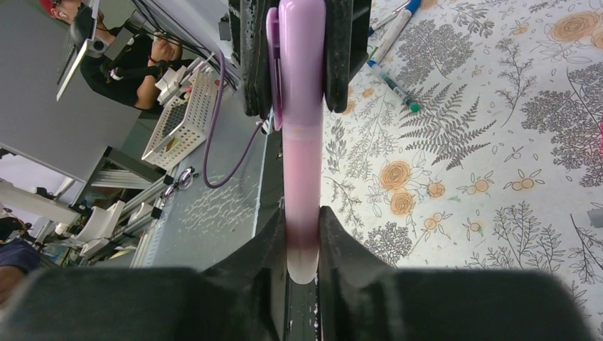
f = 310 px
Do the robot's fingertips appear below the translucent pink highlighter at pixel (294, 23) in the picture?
yes
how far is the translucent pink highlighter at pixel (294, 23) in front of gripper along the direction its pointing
approx. 0.4 in
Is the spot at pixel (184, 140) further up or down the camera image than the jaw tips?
up
